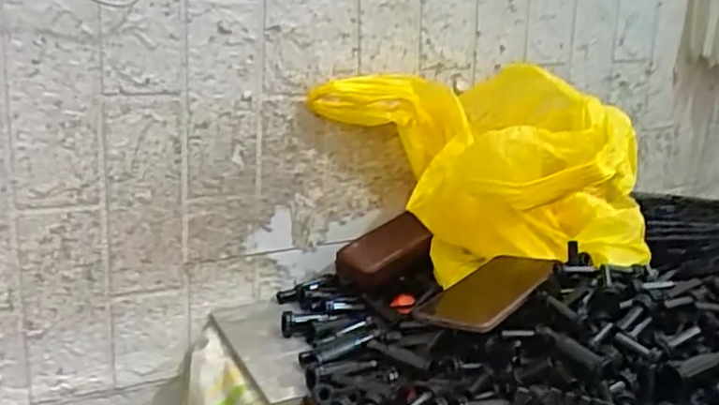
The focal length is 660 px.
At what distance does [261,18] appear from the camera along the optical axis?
0.655m

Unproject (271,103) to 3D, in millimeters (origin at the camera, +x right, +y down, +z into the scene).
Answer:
(-92, -103, 691)

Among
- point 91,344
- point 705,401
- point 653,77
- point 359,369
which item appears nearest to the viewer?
point 705,401

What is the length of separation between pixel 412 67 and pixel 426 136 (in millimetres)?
87

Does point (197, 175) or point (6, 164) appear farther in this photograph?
point (197, 175)

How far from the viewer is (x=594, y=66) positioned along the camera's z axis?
884 millimetres

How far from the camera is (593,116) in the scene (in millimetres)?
563

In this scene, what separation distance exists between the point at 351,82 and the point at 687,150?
627 mm

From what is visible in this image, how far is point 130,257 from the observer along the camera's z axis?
67.0 cm

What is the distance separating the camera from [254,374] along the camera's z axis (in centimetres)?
61.1

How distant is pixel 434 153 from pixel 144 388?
404mm

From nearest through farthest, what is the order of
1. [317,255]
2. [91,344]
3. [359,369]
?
[359,369] < [91,344] < [317,255]

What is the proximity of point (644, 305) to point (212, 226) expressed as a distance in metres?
0.426

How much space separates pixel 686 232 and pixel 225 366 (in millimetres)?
592

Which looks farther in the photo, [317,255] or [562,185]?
[317,255]

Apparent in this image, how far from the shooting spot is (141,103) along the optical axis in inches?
25.15

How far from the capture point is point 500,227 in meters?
0.728

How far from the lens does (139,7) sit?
0.614 m

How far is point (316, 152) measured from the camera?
2.376 ft

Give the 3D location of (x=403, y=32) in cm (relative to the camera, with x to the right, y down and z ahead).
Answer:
(4.9, -18.6, 72.7)

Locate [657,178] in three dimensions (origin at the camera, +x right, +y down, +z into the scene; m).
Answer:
(0.451, -0.036, 1.004)

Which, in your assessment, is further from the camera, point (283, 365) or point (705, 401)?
point (283, 365)

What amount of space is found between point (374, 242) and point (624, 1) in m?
0.470
